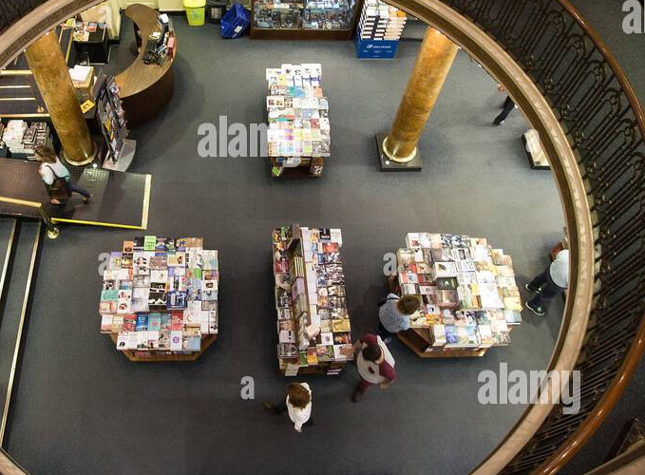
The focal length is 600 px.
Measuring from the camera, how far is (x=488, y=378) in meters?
8.89

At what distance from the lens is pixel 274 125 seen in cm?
985

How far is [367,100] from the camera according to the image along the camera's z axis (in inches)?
440

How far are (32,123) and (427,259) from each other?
6877 millimetres

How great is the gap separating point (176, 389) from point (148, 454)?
2.95 ft

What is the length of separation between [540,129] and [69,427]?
6.86 metres

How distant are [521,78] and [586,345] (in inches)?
121

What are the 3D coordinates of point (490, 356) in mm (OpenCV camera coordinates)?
(2325, 1656, 9059)

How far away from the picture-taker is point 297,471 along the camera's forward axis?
7991mm

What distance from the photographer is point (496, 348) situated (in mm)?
9109

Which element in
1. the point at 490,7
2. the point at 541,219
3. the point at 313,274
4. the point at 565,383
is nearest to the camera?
the point at 565,383

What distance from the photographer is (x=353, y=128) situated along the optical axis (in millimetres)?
10857

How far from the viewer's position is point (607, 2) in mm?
8352

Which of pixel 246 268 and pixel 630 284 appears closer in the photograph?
pixel 630 284

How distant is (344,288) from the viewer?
9.27 metres

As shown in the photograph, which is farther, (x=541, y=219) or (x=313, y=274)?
(x=541, y=219)

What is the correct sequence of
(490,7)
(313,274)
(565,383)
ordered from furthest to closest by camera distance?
(313,274), (490,7), (565,383)

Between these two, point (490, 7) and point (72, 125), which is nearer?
point (490, 7)

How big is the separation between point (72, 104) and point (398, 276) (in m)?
5.56

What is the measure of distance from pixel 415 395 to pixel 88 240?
544 cm

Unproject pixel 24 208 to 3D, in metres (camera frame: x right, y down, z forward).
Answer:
(-4.68, -0.45, 8.87)

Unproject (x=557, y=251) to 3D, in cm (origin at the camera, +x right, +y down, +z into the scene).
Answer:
(345, 17, 955)

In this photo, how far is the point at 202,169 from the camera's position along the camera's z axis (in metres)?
10.1
